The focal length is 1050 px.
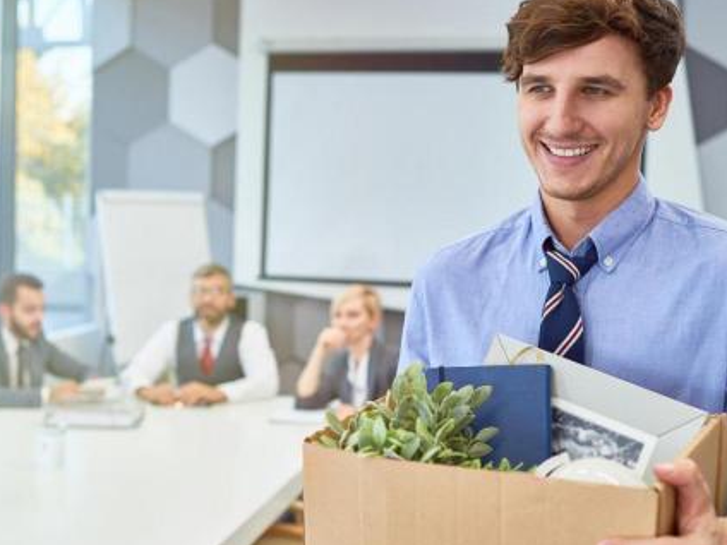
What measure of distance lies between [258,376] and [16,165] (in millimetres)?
2503

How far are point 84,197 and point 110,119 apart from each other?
51cm

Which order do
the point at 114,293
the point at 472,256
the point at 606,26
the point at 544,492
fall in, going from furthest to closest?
1. the point at 114,293
2. the point at 472,256
3. the point at 606,26
4. the point at 544,492

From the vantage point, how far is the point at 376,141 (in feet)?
19.3

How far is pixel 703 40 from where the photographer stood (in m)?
5.71

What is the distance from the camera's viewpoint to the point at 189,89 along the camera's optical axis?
20.7 feet

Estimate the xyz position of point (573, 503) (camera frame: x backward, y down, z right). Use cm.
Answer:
(-82, 18, 16)

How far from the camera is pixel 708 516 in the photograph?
2.81 feet

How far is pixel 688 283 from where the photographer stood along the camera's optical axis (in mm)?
1097

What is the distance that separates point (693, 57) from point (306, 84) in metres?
2.11

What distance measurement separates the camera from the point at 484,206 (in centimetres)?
577

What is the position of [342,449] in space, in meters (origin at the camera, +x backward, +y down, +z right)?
(-0.89, 0.15, -0.02)

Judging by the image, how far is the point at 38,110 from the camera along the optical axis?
605 cm

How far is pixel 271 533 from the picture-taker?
2.92 meters

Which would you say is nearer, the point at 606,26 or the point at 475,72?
the point at 606,26

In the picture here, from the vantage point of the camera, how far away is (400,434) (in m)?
0.89

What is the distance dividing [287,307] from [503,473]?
17.6 ft

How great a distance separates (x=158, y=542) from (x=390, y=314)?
12.2ft

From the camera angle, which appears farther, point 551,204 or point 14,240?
point 14,240

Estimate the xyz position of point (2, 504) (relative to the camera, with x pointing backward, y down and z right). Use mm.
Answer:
(-2537, 566, -879)

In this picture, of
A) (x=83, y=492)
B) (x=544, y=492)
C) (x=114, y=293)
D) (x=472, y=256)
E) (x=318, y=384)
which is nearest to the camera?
(x=544, y=492)

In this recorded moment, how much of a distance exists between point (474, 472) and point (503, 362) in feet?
0.73

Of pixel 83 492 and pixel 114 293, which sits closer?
pixel 83 492
